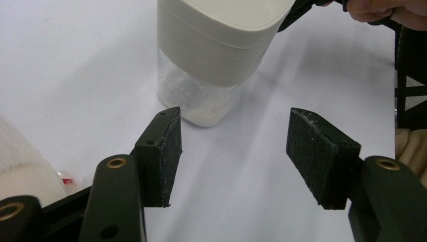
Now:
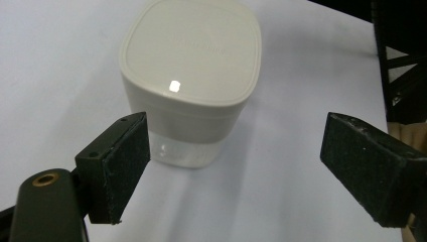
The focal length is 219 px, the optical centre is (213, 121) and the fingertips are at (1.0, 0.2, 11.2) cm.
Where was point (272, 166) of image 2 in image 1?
[280, 138]
